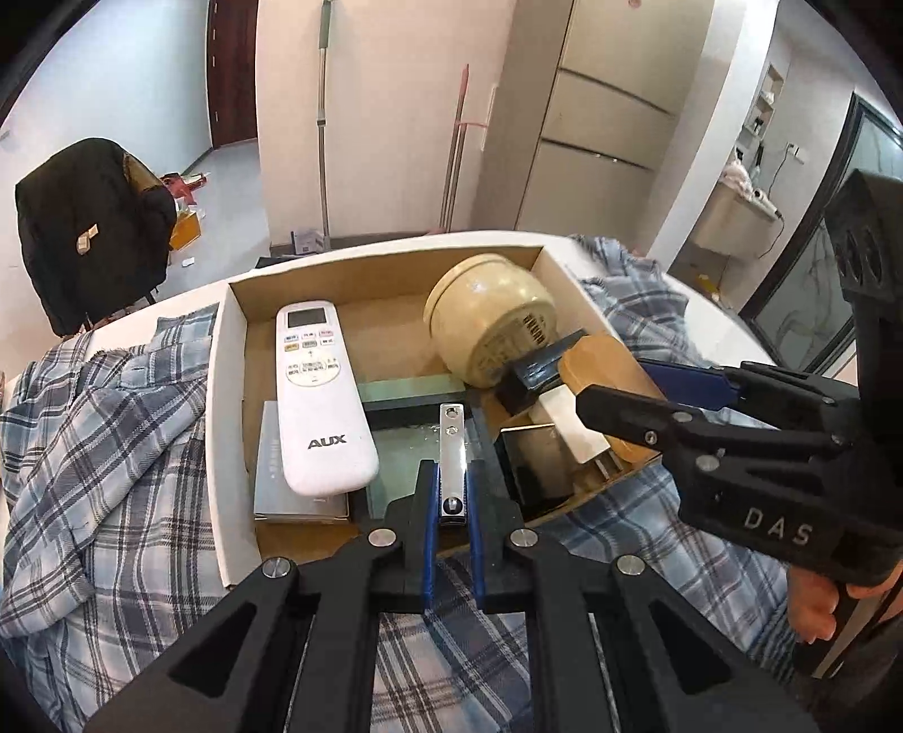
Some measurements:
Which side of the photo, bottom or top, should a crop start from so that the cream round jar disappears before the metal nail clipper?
top
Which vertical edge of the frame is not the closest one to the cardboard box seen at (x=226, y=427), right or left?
right
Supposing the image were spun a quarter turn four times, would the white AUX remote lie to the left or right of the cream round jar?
left
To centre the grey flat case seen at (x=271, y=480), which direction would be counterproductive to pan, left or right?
right
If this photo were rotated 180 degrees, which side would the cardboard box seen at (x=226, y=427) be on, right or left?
right
